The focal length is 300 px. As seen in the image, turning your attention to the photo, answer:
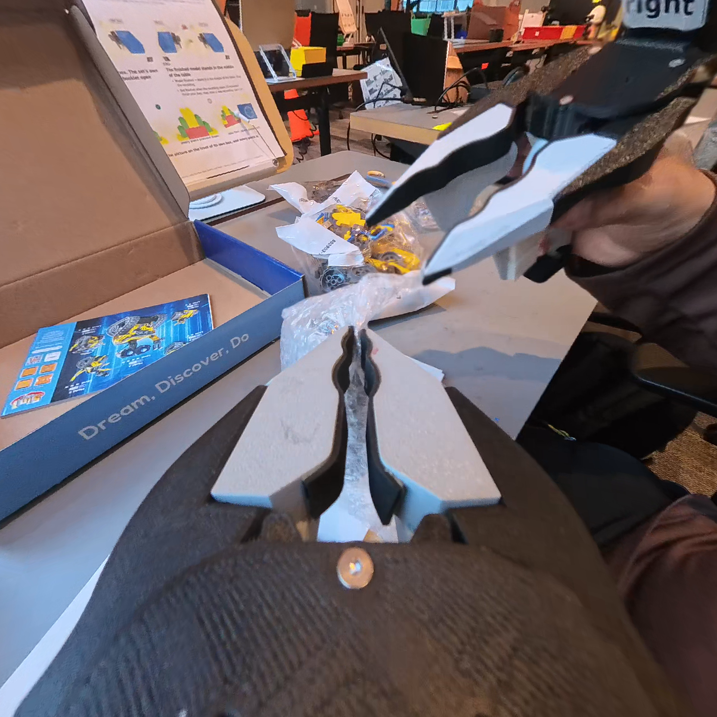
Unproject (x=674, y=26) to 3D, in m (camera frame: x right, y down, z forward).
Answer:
(0.147, -0.155, 0.140)

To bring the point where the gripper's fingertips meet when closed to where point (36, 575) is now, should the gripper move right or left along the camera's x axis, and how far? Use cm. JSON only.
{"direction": "left", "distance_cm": 20.9}

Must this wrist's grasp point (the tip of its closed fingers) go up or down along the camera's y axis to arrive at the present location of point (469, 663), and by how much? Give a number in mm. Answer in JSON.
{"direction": "down", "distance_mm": 56}

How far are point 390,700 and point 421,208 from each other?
61.8cm

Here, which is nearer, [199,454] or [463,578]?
[463,578]

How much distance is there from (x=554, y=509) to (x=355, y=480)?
164 mm

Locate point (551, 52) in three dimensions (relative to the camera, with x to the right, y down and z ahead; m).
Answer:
(2.530, -4.027, 3.954)

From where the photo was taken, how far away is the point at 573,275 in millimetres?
246

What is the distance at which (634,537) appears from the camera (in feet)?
0.850

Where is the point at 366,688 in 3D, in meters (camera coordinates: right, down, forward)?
(0.001, 0.042, 0.039)

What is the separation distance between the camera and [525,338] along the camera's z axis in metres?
0.349

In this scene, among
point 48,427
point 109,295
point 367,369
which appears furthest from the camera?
point 109,295

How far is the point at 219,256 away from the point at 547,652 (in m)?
0.489

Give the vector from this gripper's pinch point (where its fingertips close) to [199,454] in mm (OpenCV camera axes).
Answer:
(-38, 38, -79)

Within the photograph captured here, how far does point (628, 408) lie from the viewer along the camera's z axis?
0.656m

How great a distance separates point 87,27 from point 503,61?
467.1 centimetres

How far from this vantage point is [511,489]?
0.066 metres

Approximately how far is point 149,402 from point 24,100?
358mm

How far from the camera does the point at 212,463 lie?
0.234 ft

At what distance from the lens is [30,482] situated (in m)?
0.213

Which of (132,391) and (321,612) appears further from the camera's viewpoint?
(132,391)

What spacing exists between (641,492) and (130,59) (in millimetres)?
809

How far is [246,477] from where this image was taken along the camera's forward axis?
68mm

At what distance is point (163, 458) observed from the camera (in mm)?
250

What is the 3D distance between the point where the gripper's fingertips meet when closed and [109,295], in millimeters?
401

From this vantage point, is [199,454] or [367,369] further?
[367,369]

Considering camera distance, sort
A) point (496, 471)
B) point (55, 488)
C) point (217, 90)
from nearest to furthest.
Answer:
point (496, 471) < point (55, 488) < point (217, 90)
